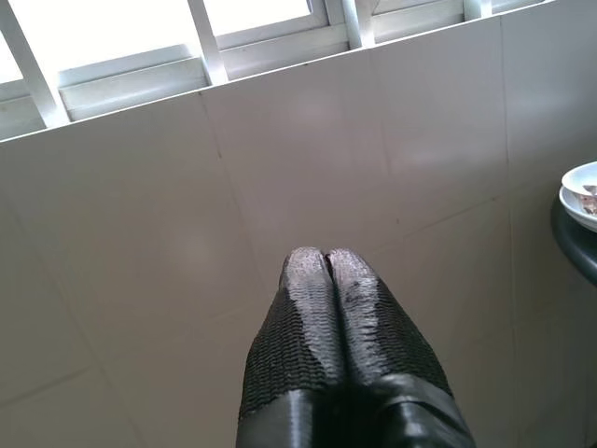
<question>Determine whether the spot at x=582, y=17 is positioned farther from the camera than the spot at x=111, y=141. Answer yes or no.</question>
<answer>yes</answer>
<question>Of the spot at x=128, y=275 and the spot at x=437, y=202, is the latter farther from the camera? Answer yes or no.</question>
<answer>yes</answer>
<question>What's the depth of the spot at x=104, y=160 in this frame? Measure in inches.</question>
<answer>13.3 inches from the camera.</answer>
<question>What is the distance between the camera and the spot at x=486, y=67? Measure in inches.</question>
<answer>18.6 inches from the camera.</answer>
<question>Need depth of the spot at x=99, y=338 from the camera. Measure in inches.</question>
<answer>About 15.1 inches from the camera.</answer>
<question>How long would a straight line from the spot at x=104, y=160 to the spot at x=437, y=202 be? Measure in inches.</question>
<answer>It comes to 15.3 inches.</answer>
